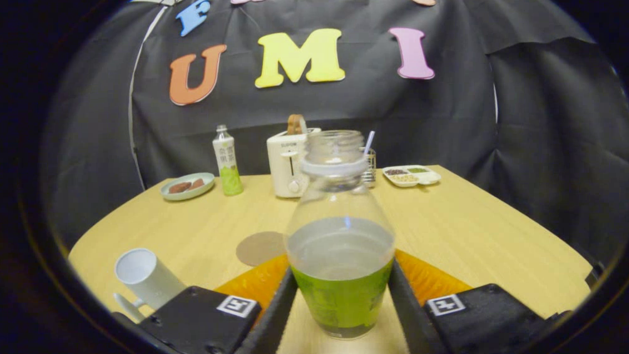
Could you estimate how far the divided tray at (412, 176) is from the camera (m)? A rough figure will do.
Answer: 0.50 m
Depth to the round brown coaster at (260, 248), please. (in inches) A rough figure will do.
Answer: 12 in
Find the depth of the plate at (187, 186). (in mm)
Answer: 585 mm
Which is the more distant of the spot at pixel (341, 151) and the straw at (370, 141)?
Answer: The straw at (370, 141)
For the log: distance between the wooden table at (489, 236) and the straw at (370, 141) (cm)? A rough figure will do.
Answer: 43 cm
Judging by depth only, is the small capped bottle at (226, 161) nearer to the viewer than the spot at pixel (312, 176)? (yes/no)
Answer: No
